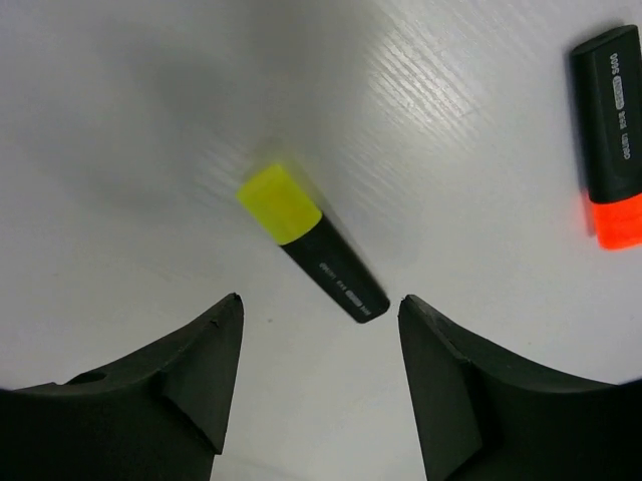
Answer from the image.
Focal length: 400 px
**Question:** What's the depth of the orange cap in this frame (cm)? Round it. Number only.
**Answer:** 19

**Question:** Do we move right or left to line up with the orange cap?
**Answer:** right

